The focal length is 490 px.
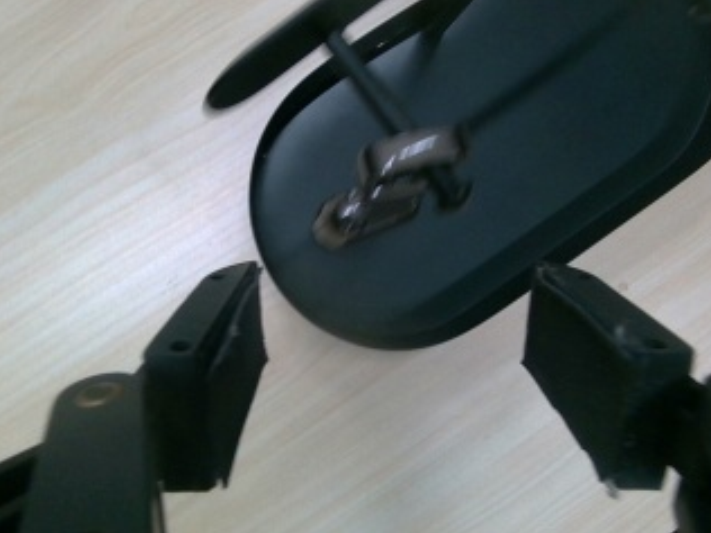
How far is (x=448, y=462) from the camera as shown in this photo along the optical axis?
0.287 meters

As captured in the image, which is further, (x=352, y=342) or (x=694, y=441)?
(x=352, y=342)

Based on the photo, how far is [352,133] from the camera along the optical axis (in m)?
0.267

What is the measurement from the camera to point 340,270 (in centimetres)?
27.2

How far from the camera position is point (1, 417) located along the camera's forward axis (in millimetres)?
257

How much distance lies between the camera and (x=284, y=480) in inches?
10.90

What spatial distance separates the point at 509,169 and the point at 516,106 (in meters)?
0.035

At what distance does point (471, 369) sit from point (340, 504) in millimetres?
109

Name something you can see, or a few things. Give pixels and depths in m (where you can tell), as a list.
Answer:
- tray floor (570, 165): 0.282 m
- fob (390, 183)

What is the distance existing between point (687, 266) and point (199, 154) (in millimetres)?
294

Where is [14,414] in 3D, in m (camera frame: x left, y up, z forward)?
(0.183, -0.080, 0.257)

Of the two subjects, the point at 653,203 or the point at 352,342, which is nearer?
the point at 352,342

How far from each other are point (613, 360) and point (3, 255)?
0.940ft

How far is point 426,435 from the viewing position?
0.285 meters

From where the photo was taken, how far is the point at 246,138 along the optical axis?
0.263 metres

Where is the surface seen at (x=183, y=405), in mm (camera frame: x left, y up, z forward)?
(25, -20, 71)

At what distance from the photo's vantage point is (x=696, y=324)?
0.300m
